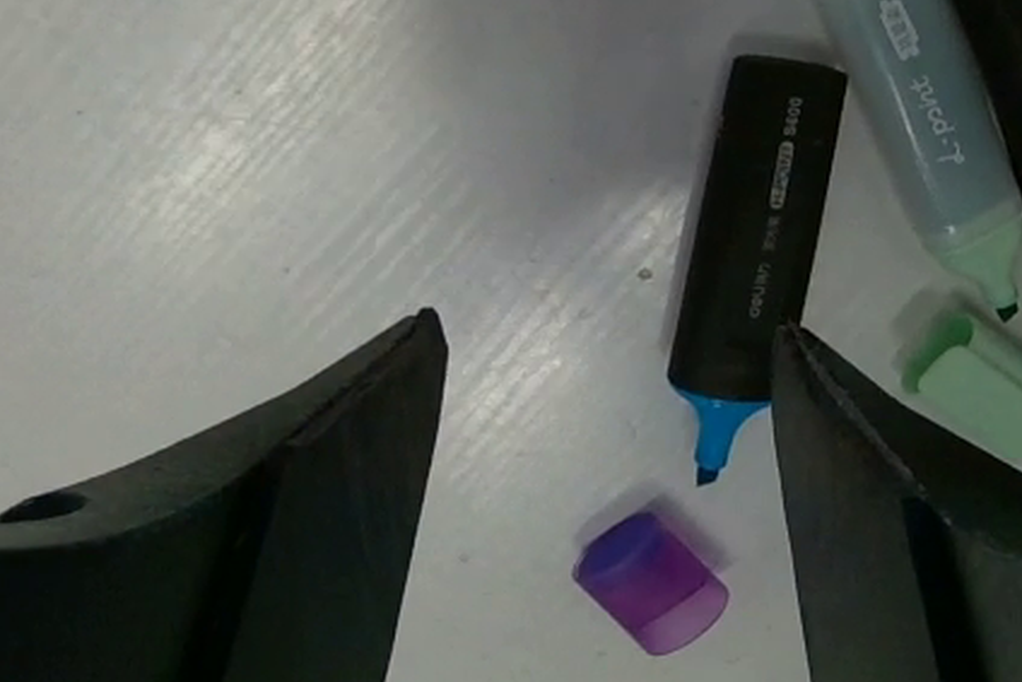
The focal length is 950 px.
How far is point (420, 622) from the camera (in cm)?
24.2
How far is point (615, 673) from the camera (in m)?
0.255
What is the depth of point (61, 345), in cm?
20.4
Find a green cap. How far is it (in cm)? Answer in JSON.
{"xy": [991, 389], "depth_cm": 21.4}
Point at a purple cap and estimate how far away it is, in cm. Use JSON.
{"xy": [637, 569], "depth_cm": 22.8}
